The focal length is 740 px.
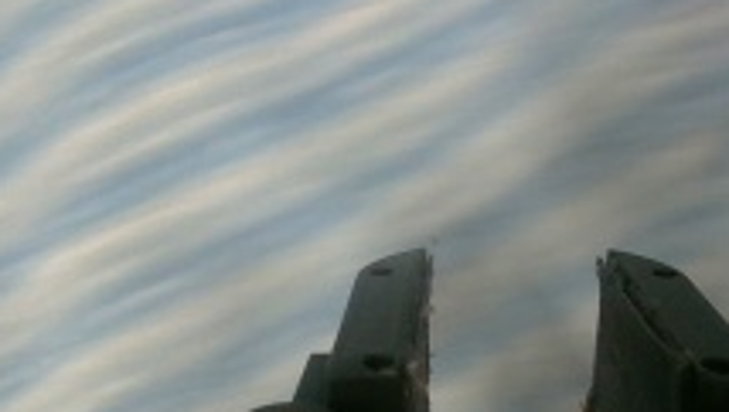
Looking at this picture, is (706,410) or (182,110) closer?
(706,410)

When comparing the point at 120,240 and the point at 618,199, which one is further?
the point at 120,240

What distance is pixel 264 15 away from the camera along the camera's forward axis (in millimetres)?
149

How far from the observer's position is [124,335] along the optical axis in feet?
0.494

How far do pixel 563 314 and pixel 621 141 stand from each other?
34 mm

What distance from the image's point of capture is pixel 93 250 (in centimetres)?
15.2

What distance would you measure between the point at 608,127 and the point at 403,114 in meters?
0.038

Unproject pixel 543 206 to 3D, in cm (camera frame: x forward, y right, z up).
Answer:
(13.0, 3.2, 0.0)

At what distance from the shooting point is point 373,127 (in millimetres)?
138

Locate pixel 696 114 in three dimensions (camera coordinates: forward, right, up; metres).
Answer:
(0.136, 0.063, 0.017)

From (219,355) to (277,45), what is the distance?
2.41 inches

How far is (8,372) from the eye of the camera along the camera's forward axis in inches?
6.02

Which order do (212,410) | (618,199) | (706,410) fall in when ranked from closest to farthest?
(706,410) → (618,199) → (212,410)

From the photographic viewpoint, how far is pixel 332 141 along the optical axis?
141 millimetres

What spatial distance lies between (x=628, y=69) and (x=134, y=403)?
11.6 centimetres

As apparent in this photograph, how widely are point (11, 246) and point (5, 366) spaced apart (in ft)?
0.078

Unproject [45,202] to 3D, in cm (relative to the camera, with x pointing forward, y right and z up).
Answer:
(15.4, -6.2, 0.0)

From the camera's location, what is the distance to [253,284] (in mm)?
147

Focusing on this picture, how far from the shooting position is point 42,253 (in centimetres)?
15.3

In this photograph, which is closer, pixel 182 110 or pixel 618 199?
pixel 618 199

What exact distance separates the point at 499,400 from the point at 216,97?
8.1 cm

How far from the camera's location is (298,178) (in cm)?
14.4

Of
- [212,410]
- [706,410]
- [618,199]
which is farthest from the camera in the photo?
[212,410]
